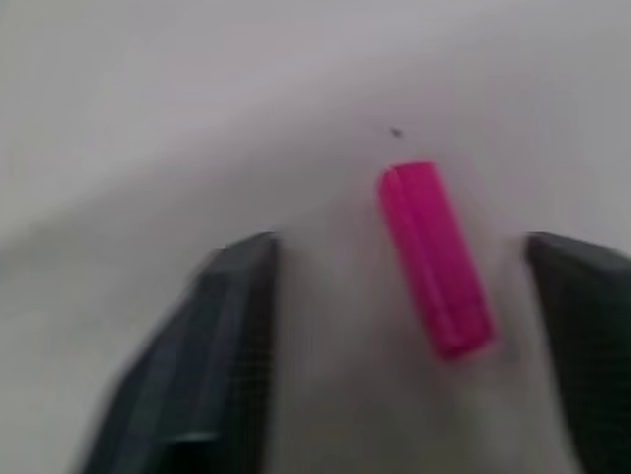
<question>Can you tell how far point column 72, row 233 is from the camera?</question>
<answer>about 10.7 centimetres</answer>
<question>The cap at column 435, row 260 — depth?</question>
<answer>about 9.7 centimetres</answer>
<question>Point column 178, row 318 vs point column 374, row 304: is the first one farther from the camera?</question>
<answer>nope</answer>
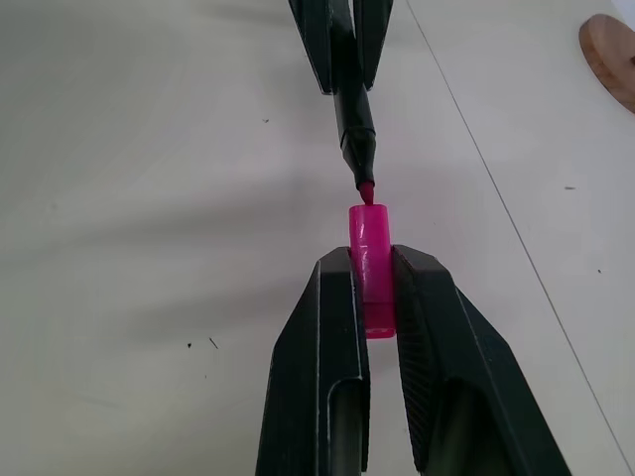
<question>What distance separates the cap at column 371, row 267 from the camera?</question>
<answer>about 9.5 centimetres</answer>
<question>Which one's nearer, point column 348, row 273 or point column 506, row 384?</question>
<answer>point column 506, row 384</answer>
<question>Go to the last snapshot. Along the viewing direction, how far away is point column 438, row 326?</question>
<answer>about 6.5 centimetres</answer>
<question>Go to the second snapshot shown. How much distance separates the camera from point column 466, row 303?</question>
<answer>about 7.0 centimetres</answer>
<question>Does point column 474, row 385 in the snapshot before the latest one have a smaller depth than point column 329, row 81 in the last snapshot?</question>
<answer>yep</answer>
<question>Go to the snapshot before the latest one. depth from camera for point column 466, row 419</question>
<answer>about 9.9 centimetres</answer>
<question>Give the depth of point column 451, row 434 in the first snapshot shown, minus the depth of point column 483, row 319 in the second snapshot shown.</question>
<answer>3.0 centimetres</answer>
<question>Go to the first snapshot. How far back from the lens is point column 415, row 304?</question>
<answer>about 10.7 centimetres</answer>
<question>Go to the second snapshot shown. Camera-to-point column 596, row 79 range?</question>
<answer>about 38.0 centimetres</answer>
